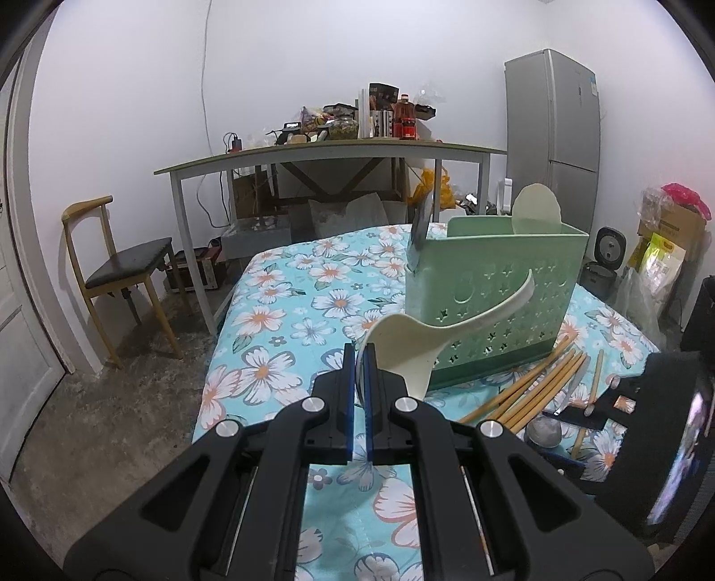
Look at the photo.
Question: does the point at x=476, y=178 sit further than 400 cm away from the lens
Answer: no

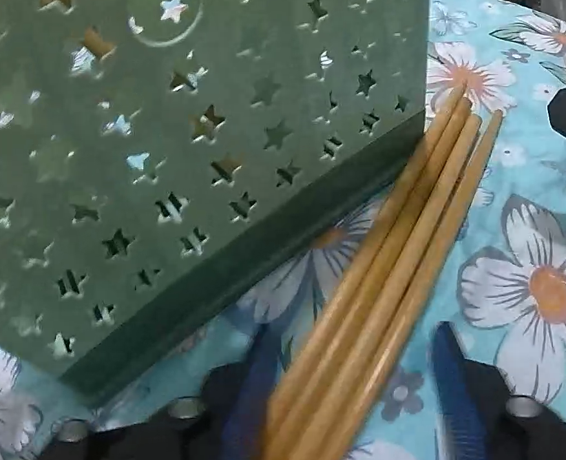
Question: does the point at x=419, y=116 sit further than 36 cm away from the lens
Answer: no

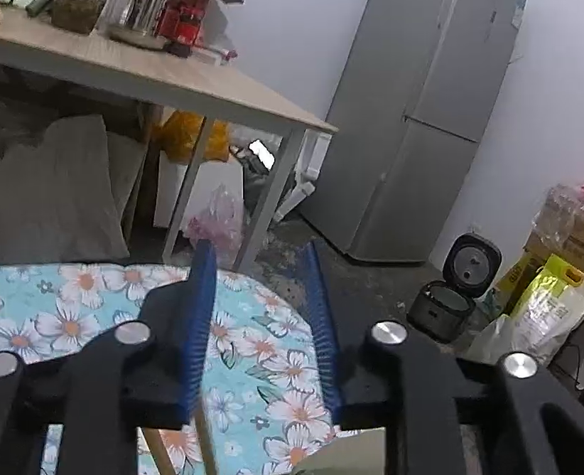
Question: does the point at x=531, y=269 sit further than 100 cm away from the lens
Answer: yes

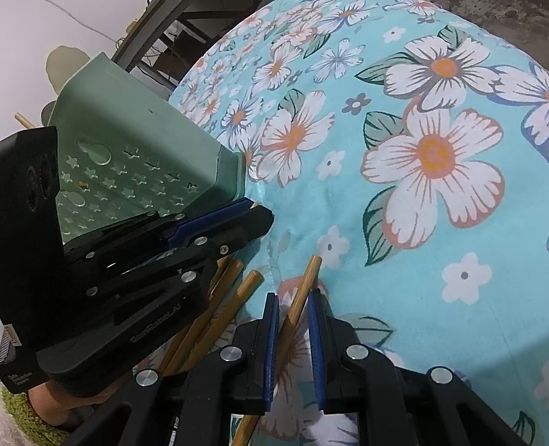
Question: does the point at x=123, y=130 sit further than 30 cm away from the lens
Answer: no

